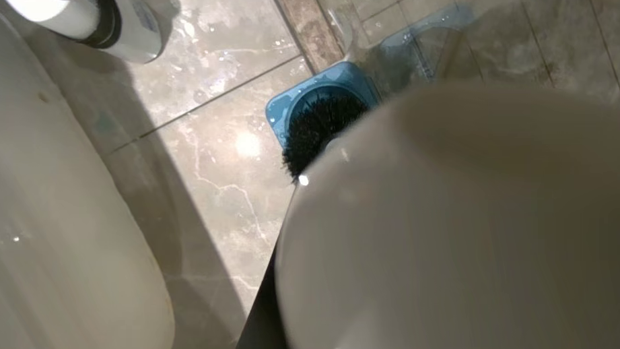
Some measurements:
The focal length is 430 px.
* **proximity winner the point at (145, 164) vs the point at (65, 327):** the point at (65, 327)
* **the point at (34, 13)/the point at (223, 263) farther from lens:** the point at (223, 263)
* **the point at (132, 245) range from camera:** 57.2 centimetres
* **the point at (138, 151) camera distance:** 58.6 centimetres
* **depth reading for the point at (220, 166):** 59.7 centimetres
